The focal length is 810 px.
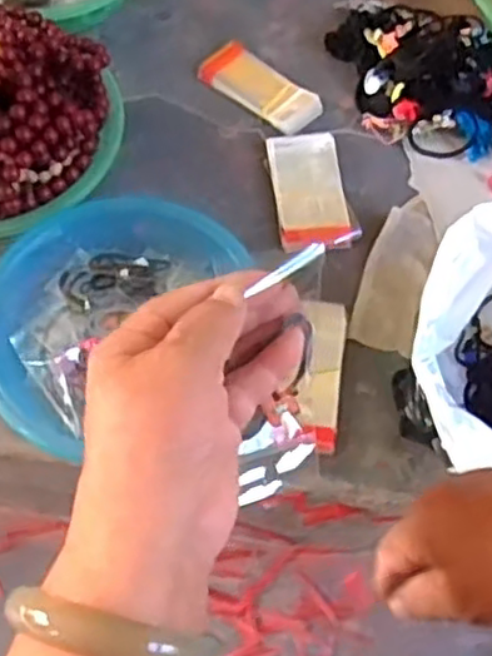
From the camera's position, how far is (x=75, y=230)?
69.6 centimetres

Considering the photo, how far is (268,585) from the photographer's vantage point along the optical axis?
81.8 cm

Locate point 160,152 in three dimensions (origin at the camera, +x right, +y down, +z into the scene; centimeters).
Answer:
(-8.4, -17.4, 80.5)

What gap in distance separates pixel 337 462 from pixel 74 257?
0.924 ft

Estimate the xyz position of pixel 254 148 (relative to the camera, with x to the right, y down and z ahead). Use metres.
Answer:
(0.009, -0.178, 0.802)

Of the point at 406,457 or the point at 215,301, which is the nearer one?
the point at 215,301

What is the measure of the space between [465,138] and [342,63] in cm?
15.8

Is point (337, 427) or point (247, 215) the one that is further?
point (247, 215)

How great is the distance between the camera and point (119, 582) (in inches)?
10.18

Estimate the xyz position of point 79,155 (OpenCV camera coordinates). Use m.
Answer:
(-0.144, -0.150, 0.710)

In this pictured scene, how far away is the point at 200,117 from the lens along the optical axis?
82.1 cm

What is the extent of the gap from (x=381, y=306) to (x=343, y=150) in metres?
0.17

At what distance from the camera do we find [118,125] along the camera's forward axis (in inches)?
28.79

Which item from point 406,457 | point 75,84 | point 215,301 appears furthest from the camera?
point 75,84

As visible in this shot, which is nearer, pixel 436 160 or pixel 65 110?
pixel 65 110

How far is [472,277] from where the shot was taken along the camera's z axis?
2.144 ft

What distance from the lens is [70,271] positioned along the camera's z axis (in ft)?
2.26

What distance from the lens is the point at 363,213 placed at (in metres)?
0.76

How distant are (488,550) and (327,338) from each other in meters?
0.38

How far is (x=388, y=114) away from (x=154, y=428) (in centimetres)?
61.7

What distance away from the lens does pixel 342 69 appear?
2.796 ft

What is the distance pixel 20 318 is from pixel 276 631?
1.296 feet

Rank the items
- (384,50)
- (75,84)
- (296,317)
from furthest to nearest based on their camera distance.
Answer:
(384,50)
(75,84)
(296,317)
